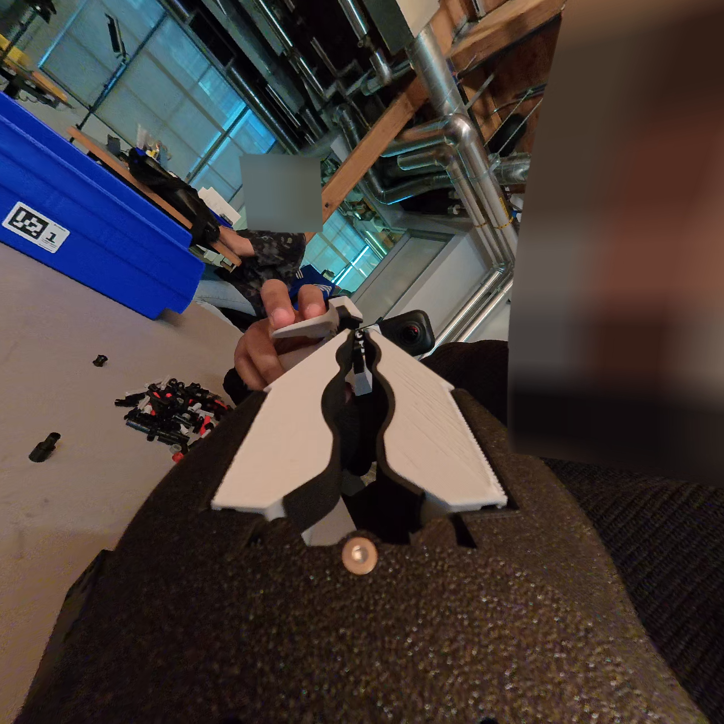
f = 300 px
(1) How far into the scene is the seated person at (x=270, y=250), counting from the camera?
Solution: approximately 1840 millimeters
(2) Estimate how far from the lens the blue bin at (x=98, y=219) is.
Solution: approximately 320 millimeters
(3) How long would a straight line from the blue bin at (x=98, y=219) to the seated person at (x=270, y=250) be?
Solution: approximately 1632 millimeters
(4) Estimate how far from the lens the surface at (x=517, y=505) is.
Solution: approximately 64 millimeters
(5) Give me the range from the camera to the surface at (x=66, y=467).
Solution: approximately 169 millimeters
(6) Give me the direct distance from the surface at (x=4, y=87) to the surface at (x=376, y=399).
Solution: approximately 5154 millimeters
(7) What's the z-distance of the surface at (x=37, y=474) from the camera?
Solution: approximately 156 millimeters
